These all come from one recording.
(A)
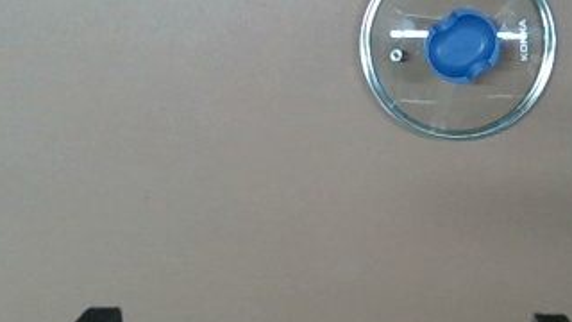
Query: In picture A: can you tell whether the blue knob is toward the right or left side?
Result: right
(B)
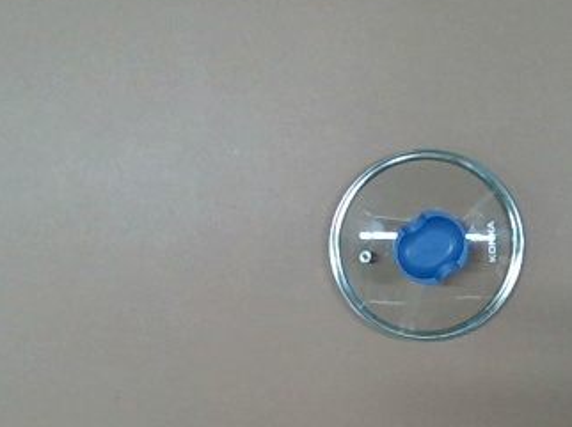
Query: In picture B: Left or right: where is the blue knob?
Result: right
